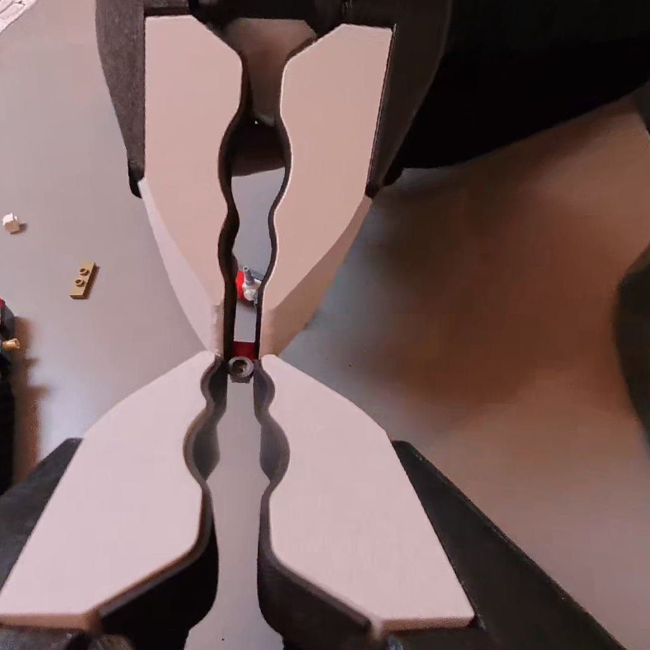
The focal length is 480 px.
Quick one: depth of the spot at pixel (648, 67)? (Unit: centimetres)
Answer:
around 32.3 cm
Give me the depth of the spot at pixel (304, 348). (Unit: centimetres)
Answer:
around 22.2 cm
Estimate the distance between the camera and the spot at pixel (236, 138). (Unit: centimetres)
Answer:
around 14.3 cm
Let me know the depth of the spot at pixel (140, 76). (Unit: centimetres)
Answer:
around 13.3 cm
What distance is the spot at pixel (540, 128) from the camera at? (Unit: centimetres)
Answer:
around 30.7 cm
